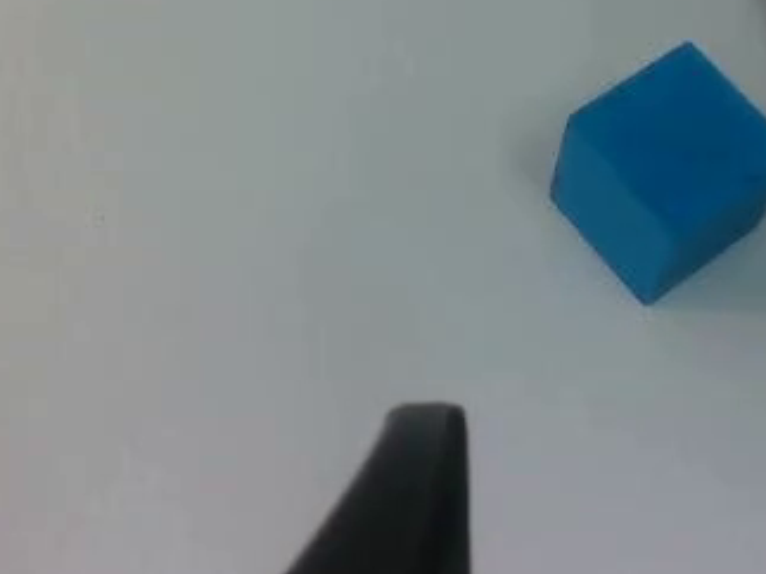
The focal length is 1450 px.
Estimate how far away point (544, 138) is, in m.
0.47
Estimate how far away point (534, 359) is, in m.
0.43
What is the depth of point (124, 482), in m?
0.40
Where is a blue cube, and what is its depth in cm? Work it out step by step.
Position in the image: (669, 169)
Endpoints: (585, 241), (745, 97)
Size in the image = √((745 - 585)² + (241 - 97)²) = 215 px
Physical size ≈ 6.7 cm
Distance from the camera = focal length · physical size / size in the image = 1450 · 6.7 / 215 = 45.2 cm
